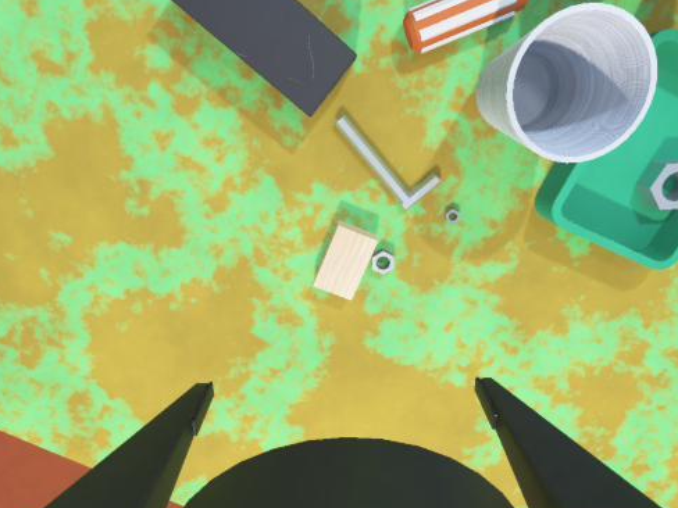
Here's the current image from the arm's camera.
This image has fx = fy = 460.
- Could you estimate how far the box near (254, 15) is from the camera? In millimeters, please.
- The box near (254, 15) sits about 267 millimeters away.
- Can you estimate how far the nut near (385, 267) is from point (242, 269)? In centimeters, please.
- About 11.0 centimeters apart.
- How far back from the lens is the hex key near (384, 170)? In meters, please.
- The hex key near (384, 170) sits about 0.321 meters away.
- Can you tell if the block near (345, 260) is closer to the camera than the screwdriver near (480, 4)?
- no
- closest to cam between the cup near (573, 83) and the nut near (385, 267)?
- The cup, by the look of it.
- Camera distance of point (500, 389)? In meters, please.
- Somewhere near 0.159 meters.
